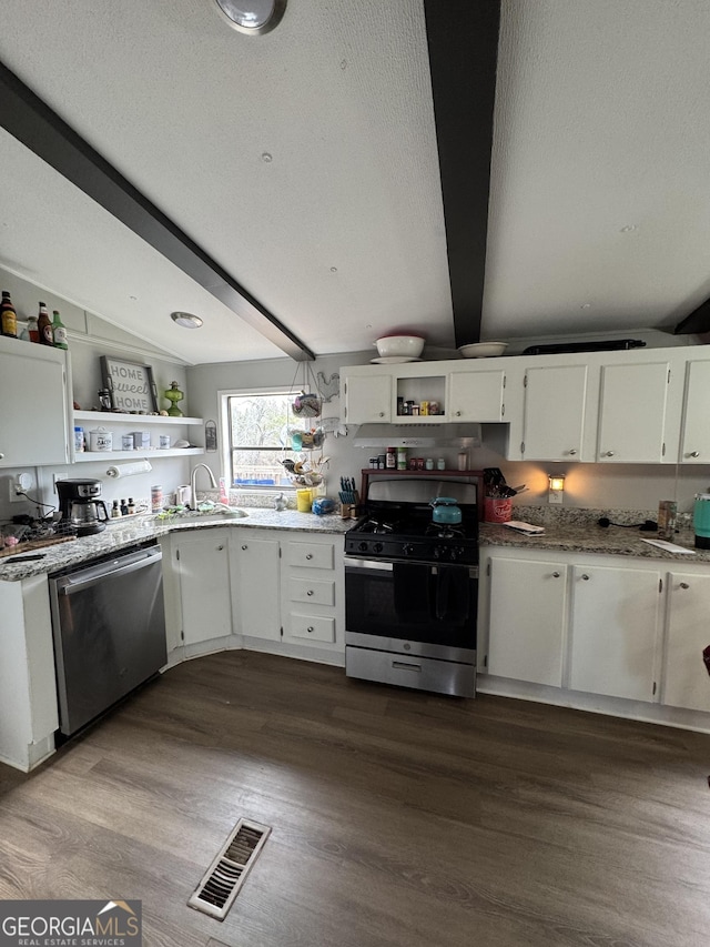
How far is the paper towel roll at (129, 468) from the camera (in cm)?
283.4
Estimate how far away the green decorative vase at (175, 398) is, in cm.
329.3
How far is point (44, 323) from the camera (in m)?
2.217
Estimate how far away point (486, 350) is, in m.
2.562
